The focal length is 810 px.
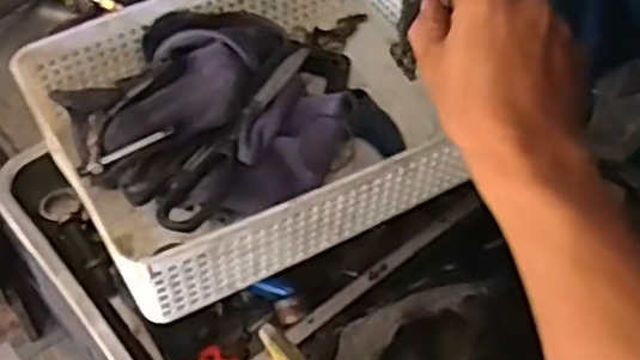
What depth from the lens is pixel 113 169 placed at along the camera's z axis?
0.60 metres

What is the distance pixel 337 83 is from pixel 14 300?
111.0 cm

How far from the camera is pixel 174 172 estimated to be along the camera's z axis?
60.2 centimetres

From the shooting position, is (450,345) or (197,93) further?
(197,93)

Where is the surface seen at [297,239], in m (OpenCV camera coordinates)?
(-0.016, 0.041, 0.557)

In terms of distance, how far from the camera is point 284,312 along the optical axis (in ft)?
2.03

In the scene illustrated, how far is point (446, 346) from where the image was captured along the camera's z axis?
1.786 ft

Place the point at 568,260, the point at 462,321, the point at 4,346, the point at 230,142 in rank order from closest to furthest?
1. the point at 568,260
2. the point at 462,321
3. the point at 230,142
4. the point at 4,346

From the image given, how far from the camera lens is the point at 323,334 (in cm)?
61.4

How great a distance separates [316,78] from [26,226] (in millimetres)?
269

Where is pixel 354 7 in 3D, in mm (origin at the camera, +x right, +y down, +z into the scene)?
(32, -161, 754)

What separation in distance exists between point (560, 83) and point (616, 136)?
0.26 metres

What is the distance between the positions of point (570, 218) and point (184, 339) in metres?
0.35

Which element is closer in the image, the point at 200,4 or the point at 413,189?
the point at 413,189

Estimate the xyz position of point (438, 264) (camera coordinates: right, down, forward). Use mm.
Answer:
(102, 73, 696)

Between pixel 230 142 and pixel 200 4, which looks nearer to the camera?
pixel 230 142

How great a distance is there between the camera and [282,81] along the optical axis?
24.76 inches

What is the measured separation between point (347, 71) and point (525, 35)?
0.29 m

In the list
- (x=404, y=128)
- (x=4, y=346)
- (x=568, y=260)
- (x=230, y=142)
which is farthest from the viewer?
(x=4, y=346)

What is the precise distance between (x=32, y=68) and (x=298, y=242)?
0.25m

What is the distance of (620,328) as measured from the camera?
33.7 centimetres

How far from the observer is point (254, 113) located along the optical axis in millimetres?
617

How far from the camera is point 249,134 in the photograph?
594 mm
